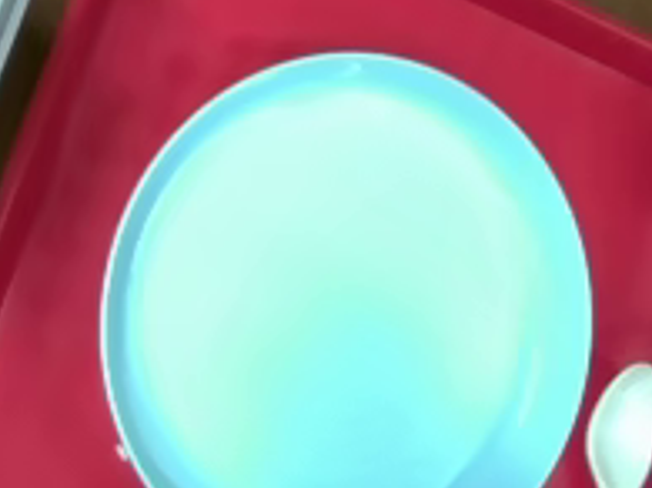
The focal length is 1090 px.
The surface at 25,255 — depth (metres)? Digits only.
0.354
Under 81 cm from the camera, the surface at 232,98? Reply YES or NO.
YES
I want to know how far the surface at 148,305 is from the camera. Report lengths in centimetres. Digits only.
36.6
